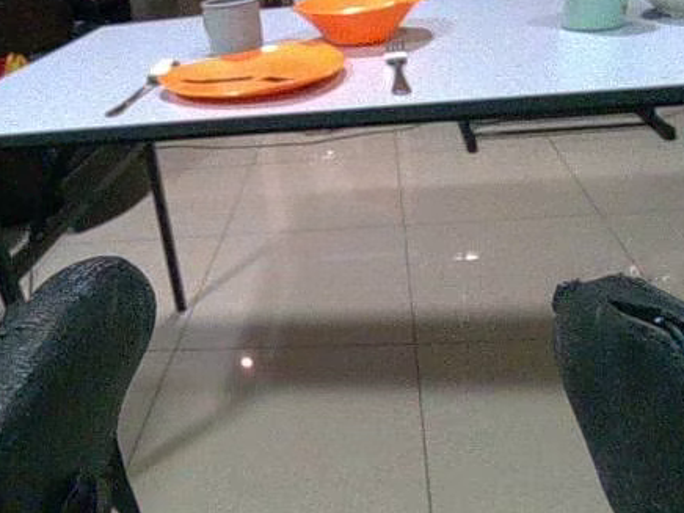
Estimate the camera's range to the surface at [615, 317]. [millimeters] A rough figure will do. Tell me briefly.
85 mm from the camera.

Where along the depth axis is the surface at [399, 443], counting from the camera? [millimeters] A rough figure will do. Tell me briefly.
It's about 1147 mm away.

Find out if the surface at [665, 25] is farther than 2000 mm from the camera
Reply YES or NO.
NO

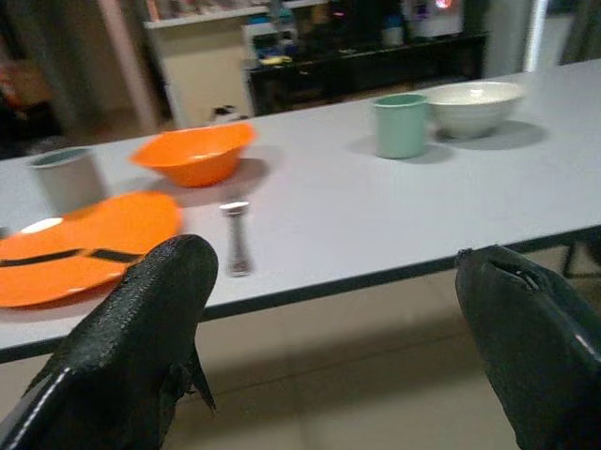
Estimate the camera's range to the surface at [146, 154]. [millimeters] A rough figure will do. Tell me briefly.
579 mm from the camera.

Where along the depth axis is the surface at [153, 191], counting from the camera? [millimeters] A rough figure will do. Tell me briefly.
It's about 518 mm away.

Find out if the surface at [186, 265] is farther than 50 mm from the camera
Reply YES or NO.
YES

